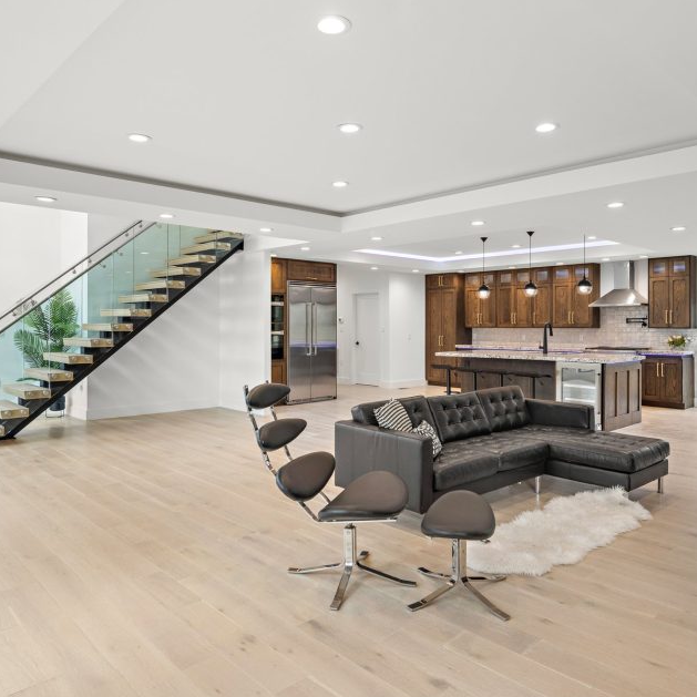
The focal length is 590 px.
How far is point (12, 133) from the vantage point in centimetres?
411

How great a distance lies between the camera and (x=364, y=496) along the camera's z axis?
3.05 meters

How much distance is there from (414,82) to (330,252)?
6452 millimetres

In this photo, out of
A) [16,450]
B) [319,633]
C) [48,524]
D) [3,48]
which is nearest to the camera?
[3,48]

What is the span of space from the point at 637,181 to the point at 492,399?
7.56 ft

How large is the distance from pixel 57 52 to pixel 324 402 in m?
8.56

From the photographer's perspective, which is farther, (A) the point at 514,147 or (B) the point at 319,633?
(A) the point at 514,147

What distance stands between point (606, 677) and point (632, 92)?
9.90 feet

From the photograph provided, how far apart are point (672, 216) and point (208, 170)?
4.68m

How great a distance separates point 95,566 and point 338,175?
364 centimetres

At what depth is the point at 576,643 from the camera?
266cm

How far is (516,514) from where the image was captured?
4.40m

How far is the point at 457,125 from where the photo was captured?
3.91 metres

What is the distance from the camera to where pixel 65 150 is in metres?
4.50

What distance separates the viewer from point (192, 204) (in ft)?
19.1

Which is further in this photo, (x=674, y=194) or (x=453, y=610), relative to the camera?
(x=674, y=194)

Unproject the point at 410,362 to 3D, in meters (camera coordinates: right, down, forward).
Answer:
(1.37, 0.31, 12.84)

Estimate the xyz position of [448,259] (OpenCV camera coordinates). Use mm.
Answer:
(2058, -1828, 12004)

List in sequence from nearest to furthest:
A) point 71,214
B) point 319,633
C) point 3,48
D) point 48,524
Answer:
point 3,48
point 319,633
point 48,524
point 71,214

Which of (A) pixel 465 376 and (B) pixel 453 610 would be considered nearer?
(B) pixel 453 610

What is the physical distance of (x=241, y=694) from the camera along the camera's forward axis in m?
2.32

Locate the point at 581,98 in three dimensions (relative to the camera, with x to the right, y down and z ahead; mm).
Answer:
(1373, -1477, 3412)

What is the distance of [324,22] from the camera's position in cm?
257
